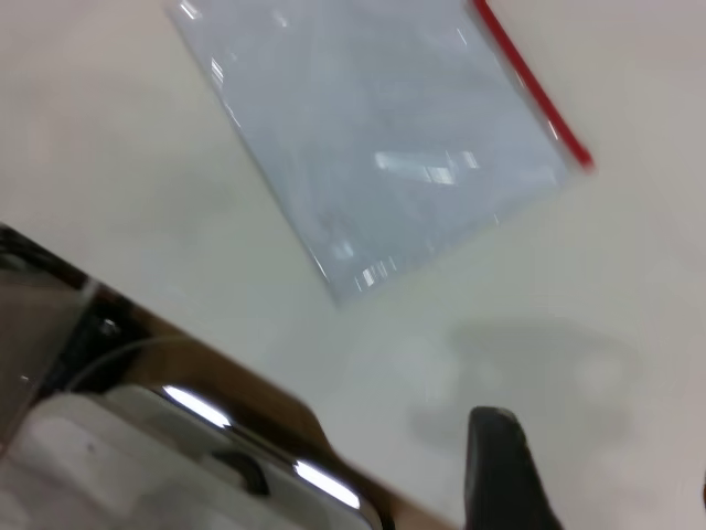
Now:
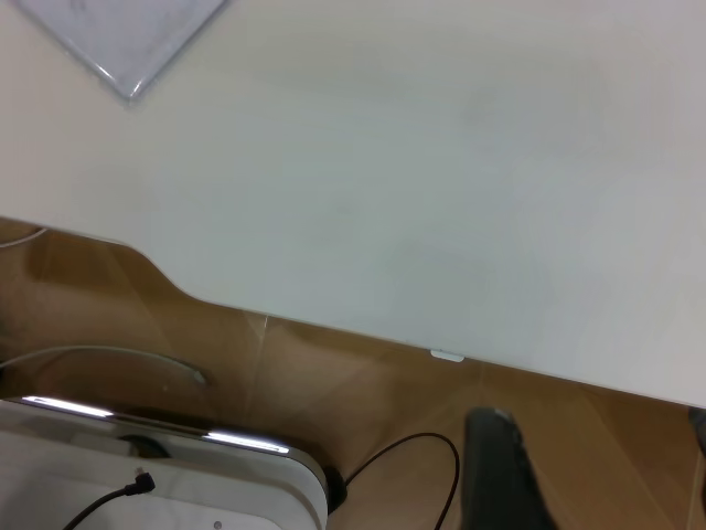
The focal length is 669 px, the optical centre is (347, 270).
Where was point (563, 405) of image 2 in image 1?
out of view
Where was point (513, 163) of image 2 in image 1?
[622, 441]
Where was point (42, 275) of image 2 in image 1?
hidden
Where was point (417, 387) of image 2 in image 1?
hidden
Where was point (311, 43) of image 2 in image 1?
[486, 293]
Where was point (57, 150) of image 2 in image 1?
[274, 318]
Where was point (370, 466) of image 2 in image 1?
out of view
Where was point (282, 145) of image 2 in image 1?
[440, 365]
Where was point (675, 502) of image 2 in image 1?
out of view
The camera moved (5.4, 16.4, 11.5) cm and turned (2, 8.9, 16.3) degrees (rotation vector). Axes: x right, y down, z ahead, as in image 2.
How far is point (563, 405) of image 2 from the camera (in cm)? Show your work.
Match in image 1: out of view, so can't triangulate
Depth by eye ≈ 93.8 cm
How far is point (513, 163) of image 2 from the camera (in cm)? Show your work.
Match in image 1: (622, 441)
Lens distortion: small
Corrected for the turn = (622, 441) rotated by (-2, -8.9, -16.3) degrees = (547, 390)
Parallax in y = 390 - 163 = 227 px
Pixels from centre = 390 - 270 = 120 px
Depth = (focal length · move down - pixels from centre · move ahead) / parallax = (669 · 16.4 - 120 · 11.5) / 227 = (10971.6 - 1380) / 227 = 9591.6 / 227 = 42.3 cm
